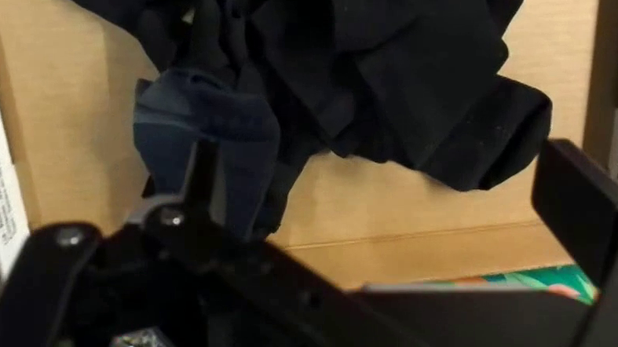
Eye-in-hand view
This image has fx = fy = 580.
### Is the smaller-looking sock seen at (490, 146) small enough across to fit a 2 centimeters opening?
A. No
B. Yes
A

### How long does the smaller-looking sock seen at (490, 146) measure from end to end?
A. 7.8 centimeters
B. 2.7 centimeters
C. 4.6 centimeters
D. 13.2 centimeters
A

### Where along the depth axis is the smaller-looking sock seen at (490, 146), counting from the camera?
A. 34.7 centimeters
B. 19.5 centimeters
A

